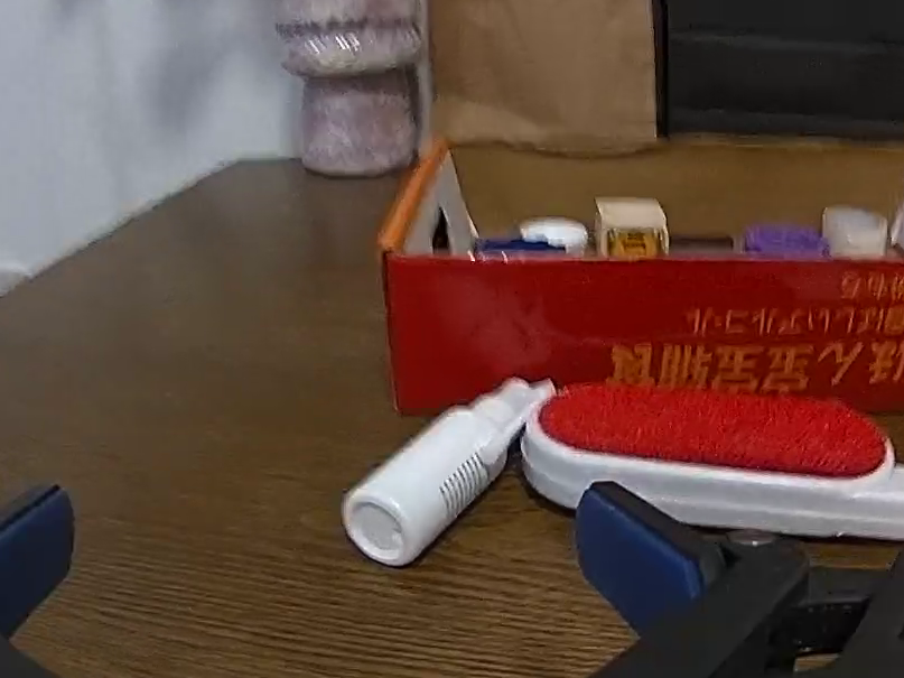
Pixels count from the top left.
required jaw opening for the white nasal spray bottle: 2.8 cm
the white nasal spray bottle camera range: 25.2 cm
